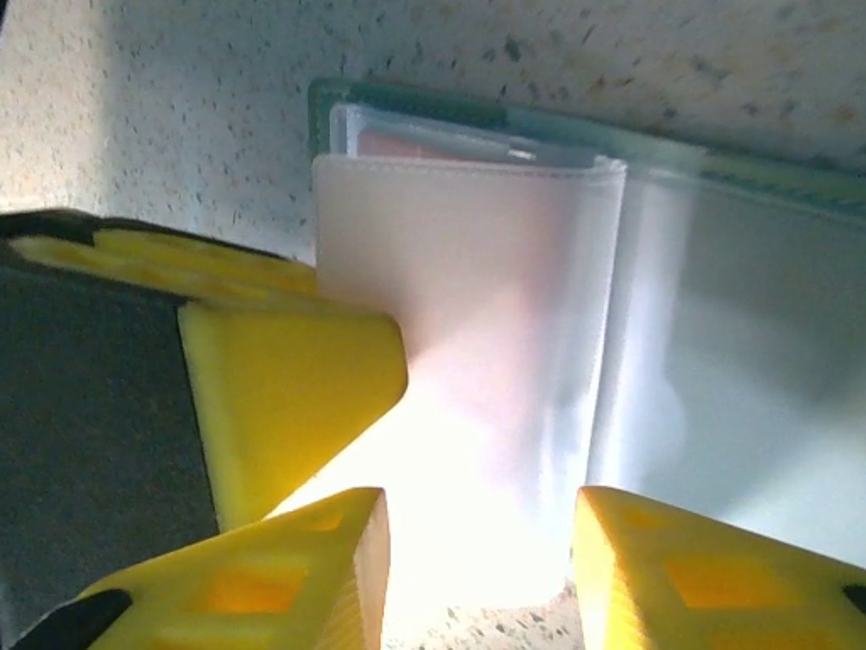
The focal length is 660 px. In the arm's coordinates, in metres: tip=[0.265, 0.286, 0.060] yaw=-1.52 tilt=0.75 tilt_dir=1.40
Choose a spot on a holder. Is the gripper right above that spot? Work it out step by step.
Holder: at (773, 369)
Going straight down, the gripper lands at: (635, 407)
Error right in the picture ≈ 0.023 m
Error up in the picture ≈ 0.016 m
Picture right, in the arm's axes = (cos(yaw), sin(yaw)) = (cos(-1.52), sin(-1.52)) = (0.051, -0.999)
Picture up, in the arm's axes = (-sin(yaw), cos(yaw)) = (0.999, 0.051)
Move = error right * picture right + error up * picture up = 0.023 * (0.051, -0.999) + 0.016 * (0.999, 0.051) = (0.017, -0.022) m
New position = tip + move = (0.265, 0.286) + (0.017, -0.022) = (0.282, 0.264) m
Distance to move = sqrt(0.017^2 + (-0.022)^2) = 0.028 m
Lined up (within 0.02 m)? 0.028 >= 0.02, so no
